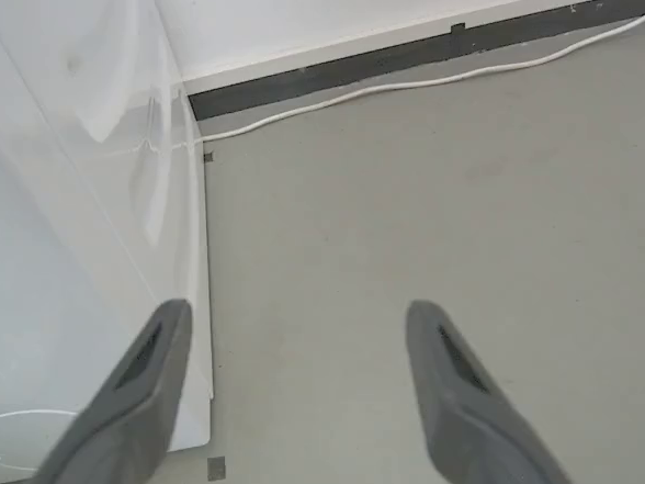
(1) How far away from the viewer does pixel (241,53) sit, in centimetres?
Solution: 75.7 centimetres
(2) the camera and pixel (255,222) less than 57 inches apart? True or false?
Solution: true
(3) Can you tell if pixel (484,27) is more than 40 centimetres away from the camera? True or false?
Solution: true
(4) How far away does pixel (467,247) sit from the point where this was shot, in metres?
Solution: 0.587 metres
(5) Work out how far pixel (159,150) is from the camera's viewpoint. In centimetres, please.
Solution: 50.1 centimetres
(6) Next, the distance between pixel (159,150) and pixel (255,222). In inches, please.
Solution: 7.1 inches
